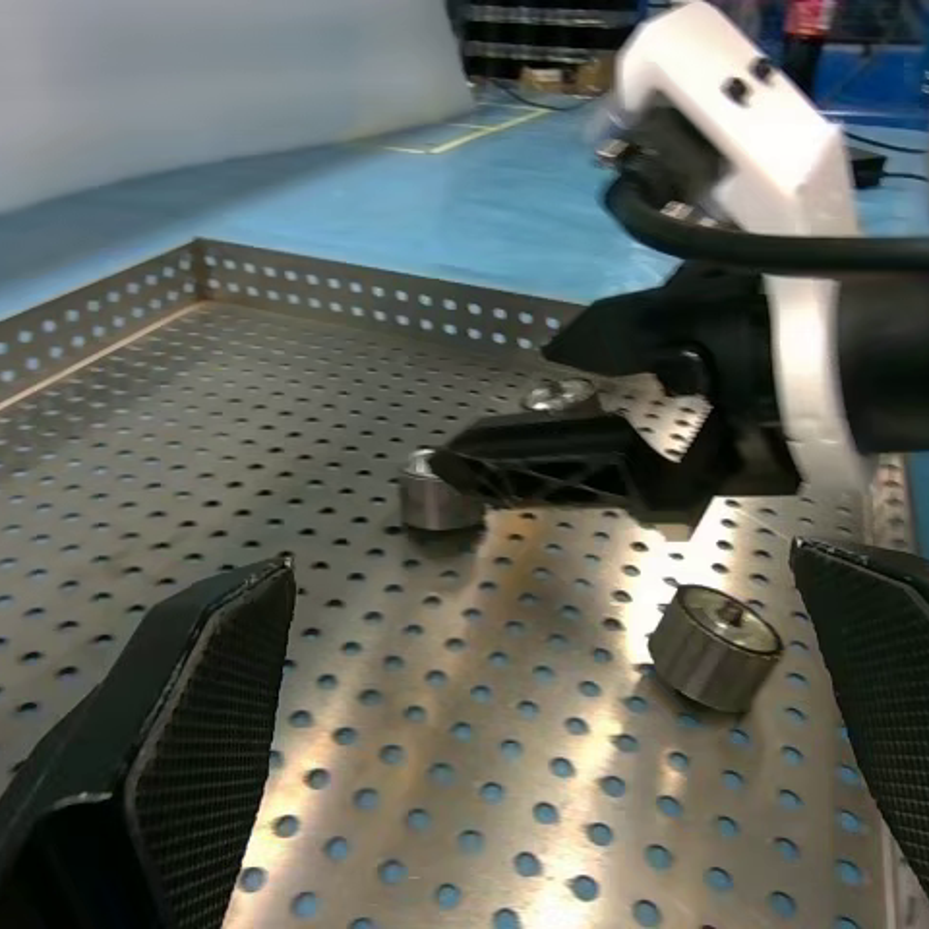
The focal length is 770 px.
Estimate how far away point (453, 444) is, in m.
0.261
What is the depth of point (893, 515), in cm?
31.4
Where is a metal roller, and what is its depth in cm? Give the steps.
Position in the image: (713, 647)
Edge pixels: (663, 618), (763, 680)
Span in pixels = √((763 - 663)² + (680 - 618)²) = 118 px
True span ≈ 3.5 cm
Depth = focal length · true span / span in pixels = 770 · 3.5 / 118 = 22.8 cm
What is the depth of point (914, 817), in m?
0.077
